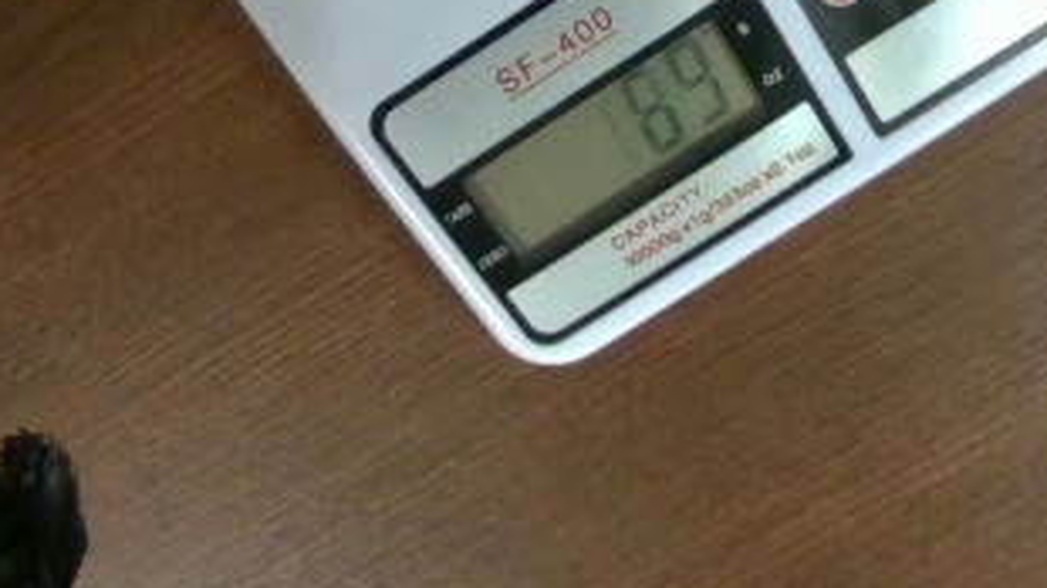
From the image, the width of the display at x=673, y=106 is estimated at 19 mm.
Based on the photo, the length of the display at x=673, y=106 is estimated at 52 mm.
